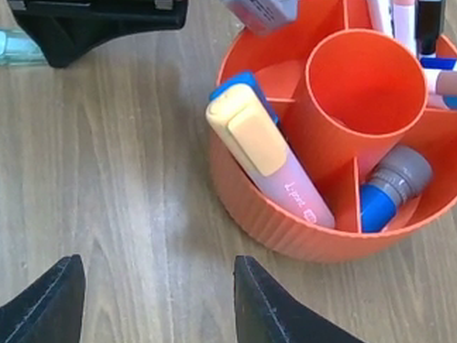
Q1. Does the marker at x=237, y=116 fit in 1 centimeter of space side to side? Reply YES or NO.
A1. NO.

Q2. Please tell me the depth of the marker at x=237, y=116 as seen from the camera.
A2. 24 centimeters.

